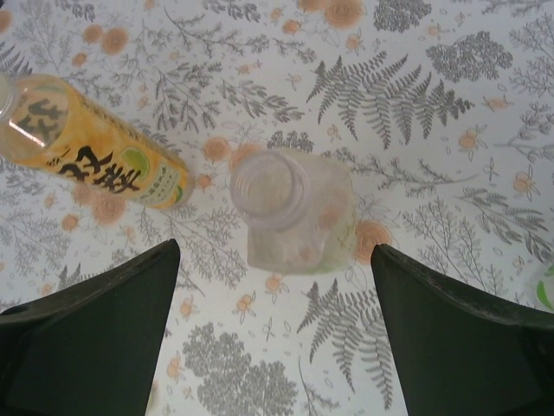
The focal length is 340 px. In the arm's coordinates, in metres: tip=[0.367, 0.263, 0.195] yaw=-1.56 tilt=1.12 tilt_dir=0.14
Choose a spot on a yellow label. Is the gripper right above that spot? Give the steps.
Yellow label: pixel (100, 152)
Spot straight below the gripper: (324, 271)
Offset right in the image: about -0.138 m
Offset up in the image: about 0.076 m
Image right, in the arm's axes = (cos(yaw), sin(yaw)) = (cos(-1.56), sin(-1.56)) = (0.011, -1.000)
Image up, in the arm's axes = (-sin(yaw), cos(yaw)) = (1.000, 0.011)
Move = offset right * image right + offset up * image up = -0.138 * (0.011, -1.000) + 0.076 * (1.000, 0.011) = (0.074, 0.139) m
Target = tip + move = (0.367, 0.263) + (0.074, 0.139) = (0.441, 0.402) m
Length of the move = sqrt(0.074^2 + 0.139^2) = 0.157 m
Lined up (within 0.02 m)? 0.157 >= 0.02, so no
